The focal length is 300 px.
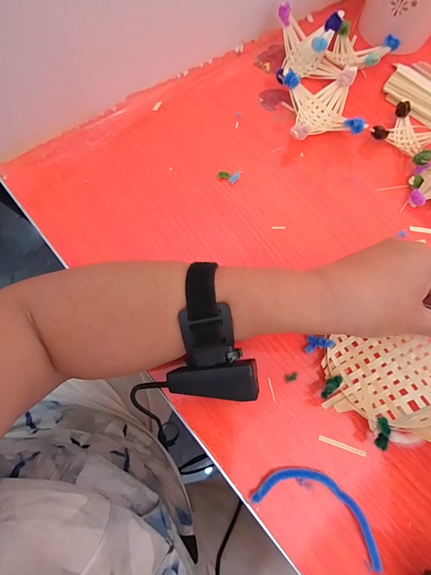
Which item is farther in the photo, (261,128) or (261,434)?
(261,128)

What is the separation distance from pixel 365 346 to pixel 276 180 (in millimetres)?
196

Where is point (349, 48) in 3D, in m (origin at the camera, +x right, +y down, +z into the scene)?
(0.175, -0.313, 0.389)

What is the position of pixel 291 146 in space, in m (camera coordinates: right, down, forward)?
(0.089, -0.164, 0.347)

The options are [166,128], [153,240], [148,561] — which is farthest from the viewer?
[166,128]

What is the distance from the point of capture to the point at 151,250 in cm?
30.3

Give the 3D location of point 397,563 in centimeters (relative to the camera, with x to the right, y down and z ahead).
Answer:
(14.2, 21.4, 23.1)

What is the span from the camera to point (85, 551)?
0.547 feet

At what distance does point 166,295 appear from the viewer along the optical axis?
207 mm

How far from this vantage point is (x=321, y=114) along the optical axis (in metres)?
0.359

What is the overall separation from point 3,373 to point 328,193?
334 mm

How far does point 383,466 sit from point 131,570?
0.681 feet

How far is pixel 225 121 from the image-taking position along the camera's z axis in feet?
1.163

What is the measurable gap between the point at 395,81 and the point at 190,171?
0.932ft

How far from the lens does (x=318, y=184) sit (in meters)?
0.334

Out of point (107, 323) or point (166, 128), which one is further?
point (166, 128)

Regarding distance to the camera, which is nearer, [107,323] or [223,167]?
[107,323]

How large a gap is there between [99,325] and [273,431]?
0.171 metres

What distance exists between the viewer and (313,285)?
0.659ft

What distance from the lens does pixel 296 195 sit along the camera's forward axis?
32.7 centimetres

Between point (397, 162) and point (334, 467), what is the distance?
0.336 meters

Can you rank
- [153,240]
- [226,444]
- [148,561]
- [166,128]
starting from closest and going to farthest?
[148,561], [226,444], [153,240], [166,128]

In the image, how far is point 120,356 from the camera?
21.0 centimetres
